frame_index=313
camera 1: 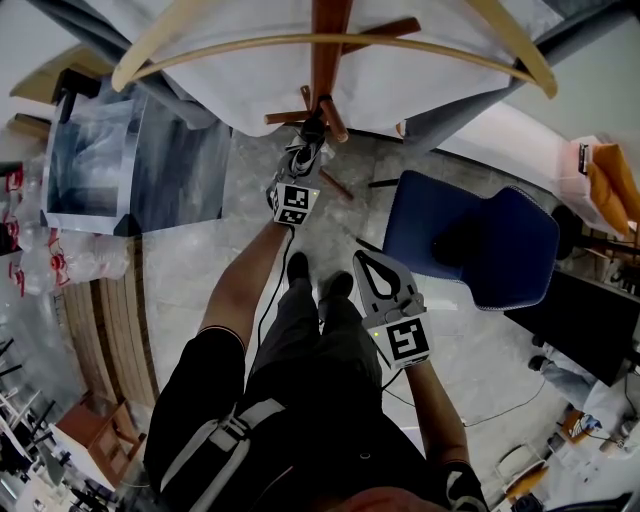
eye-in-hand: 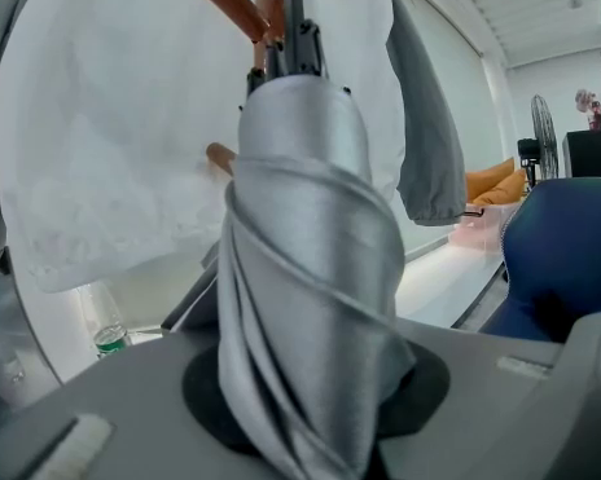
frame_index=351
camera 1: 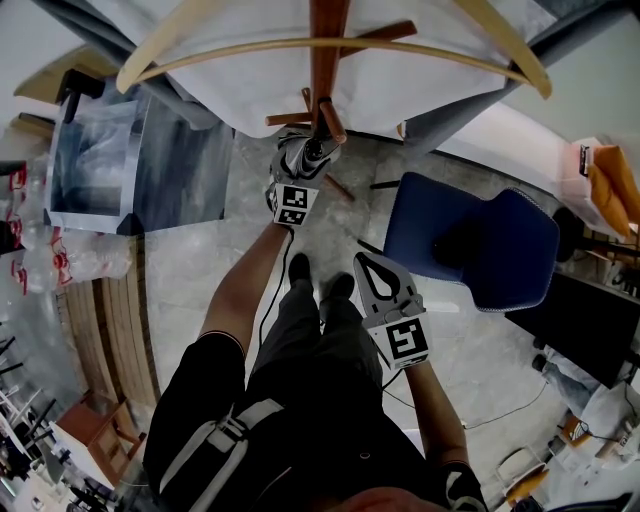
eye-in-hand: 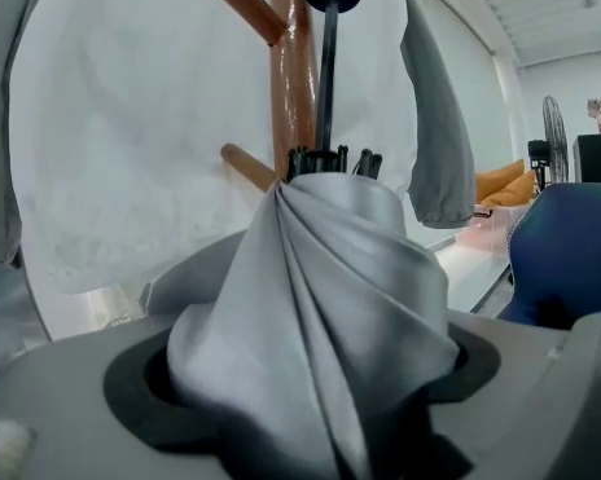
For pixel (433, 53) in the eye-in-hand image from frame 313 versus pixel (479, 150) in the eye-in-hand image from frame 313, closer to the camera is pixel (433, 53) in the eye-in-hand image from frame 313.
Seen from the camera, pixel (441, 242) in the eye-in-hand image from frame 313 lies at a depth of 108.3cm.
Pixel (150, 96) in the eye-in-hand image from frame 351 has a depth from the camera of 10.2cm.
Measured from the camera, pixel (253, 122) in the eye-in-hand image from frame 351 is 16.1cm away.
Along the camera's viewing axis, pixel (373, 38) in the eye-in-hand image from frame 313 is 14.7cm out.
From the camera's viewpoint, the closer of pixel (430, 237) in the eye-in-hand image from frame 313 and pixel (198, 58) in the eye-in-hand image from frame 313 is pixel (198, 58) in the eye-in-hand image from frame 313.
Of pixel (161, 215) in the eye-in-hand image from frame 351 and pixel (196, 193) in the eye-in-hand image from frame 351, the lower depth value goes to pixel (161, 215) in the eye-in-hand image from frame 351.
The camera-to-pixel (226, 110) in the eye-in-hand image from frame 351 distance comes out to 14.5cm.
